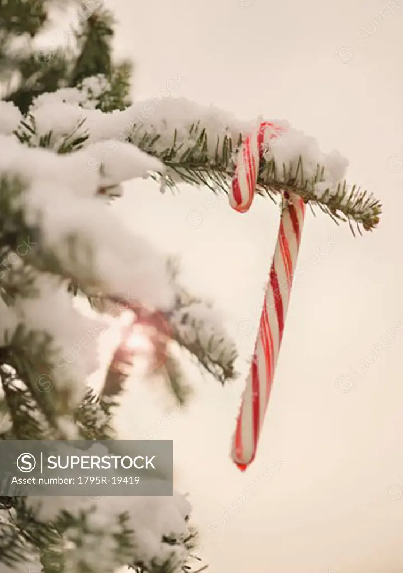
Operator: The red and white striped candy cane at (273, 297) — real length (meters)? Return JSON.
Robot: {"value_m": 0.139}
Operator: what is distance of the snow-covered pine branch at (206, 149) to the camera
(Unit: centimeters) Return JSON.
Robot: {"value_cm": 36.4}
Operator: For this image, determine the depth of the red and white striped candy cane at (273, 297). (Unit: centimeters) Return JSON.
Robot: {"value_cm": 37.7}
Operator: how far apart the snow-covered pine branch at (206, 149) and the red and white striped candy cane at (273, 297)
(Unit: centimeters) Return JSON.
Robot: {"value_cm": 6.8}
